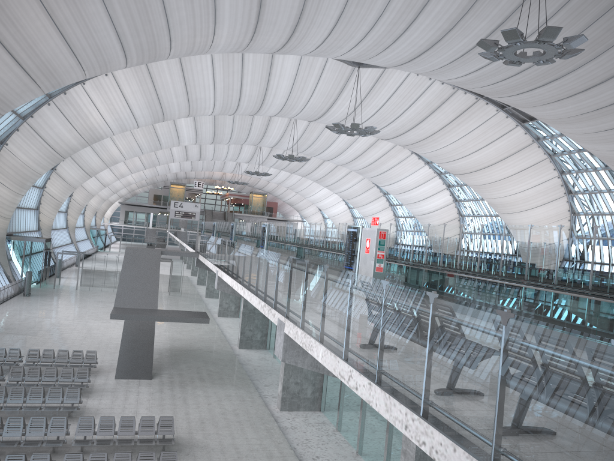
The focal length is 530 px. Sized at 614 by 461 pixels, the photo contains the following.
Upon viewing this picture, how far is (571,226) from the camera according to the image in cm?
1137

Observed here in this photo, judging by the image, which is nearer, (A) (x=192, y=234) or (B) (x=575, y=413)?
(B) (x=575, y=413)

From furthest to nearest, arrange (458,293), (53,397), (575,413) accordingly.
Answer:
(53,397)
(458,293)
(575,413)

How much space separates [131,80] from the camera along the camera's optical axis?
1456 inches

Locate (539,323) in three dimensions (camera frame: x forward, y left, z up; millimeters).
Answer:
(3256, -1423, -567)

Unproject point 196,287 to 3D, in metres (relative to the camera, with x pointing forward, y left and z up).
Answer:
(55.54, 11.49, -5.98)

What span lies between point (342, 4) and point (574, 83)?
569 inches

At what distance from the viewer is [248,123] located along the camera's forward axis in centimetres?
5845

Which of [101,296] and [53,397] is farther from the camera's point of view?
[101,296]

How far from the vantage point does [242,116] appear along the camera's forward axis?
5713 centimetres

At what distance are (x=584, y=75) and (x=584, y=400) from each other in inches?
1210

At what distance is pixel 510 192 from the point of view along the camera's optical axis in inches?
1981

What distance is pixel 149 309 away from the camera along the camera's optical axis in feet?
69.4

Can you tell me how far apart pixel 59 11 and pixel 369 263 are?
15.7m

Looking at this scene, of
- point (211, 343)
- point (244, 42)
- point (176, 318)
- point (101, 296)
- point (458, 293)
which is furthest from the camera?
point (101, 296)

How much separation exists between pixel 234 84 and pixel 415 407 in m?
38.2

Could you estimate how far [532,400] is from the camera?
325cm

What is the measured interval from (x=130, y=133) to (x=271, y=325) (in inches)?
1359

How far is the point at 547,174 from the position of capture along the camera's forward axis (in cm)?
4729

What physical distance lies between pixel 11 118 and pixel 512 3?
3010 centimetres

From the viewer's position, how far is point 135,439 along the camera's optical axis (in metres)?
14.7

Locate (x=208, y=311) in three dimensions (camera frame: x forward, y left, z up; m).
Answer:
(40.09, 7.39, -6.12)

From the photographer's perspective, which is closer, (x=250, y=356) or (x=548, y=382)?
(x=548, y=382)
